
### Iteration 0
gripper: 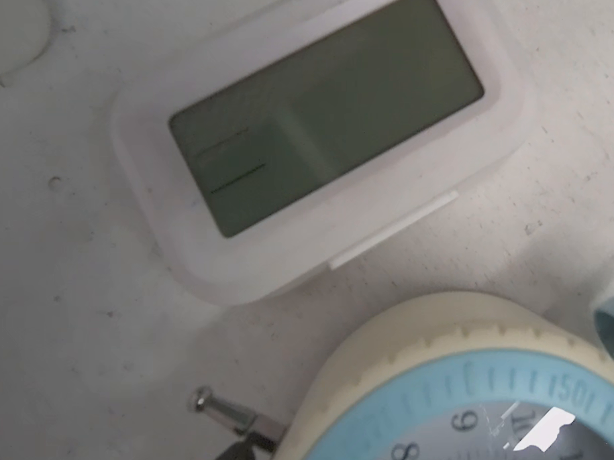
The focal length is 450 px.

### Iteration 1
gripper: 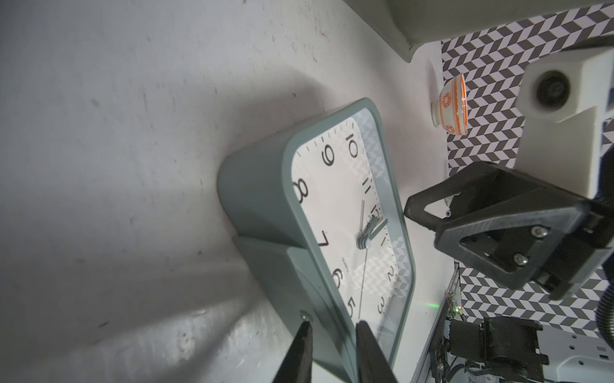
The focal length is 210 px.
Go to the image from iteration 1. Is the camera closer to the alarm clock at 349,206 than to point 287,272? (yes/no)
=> No
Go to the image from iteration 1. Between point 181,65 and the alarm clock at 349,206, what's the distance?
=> 10.5 cm
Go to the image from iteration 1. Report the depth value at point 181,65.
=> 8.1 cm
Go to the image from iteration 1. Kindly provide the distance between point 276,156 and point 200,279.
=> 5.7 cm
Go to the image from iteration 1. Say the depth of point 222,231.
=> 9.5 cm
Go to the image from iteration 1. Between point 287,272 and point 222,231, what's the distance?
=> 3.4 cm
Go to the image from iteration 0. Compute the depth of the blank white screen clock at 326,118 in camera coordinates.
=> 11.8 cm
